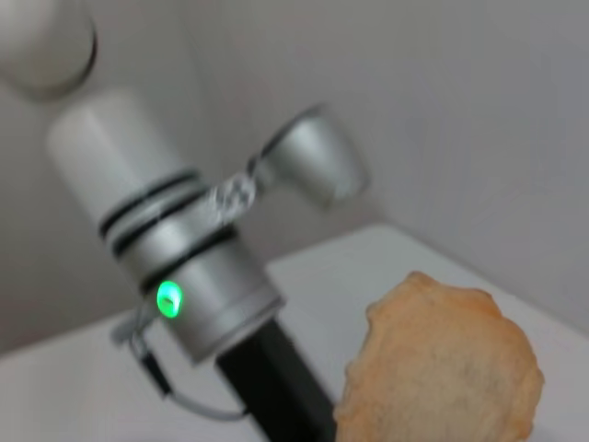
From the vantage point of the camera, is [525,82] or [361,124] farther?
[361,124]

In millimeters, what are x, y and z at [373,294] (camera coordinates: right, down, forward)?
(84, 83, 643)

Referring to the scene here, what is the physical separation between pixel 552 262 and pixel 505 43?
0.713 ft

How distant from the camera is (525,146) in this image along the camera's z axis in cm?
53.5

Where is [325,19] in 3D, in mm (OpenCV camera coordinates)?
(33, -269, 746)

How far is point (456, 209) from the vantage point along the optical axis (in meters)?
0.663

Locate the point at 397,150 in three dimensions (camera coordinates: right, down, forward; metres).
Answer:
(0.124, -0.093, 0.720)

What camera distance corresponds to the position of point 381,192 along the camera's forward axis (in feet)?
2.606

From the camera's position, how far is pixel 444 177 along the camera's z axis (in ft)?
2.162

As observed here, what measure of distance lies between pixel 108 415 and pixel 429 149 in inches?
17.63

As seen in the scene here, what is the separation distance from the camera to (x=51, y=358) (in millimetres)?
631

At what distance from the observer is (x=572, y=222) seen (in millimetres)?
523

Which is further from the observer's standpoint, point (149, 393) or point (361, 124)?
point (361, 124)

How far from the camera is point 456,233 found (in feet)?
2.232

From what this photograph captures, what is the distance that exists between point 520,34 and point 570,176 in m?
0.133

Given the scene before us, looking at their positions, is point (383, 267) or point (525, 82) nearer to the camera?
point (525, 82)

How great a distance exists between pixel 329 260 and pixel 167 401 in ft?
0.937

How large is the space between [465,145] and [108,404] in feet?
1.477

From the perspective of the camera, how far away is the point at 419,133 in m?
0.666

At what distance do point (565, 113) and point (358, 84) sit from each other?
0.308 meters

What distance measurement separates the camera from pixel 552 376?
48.6 centimetres
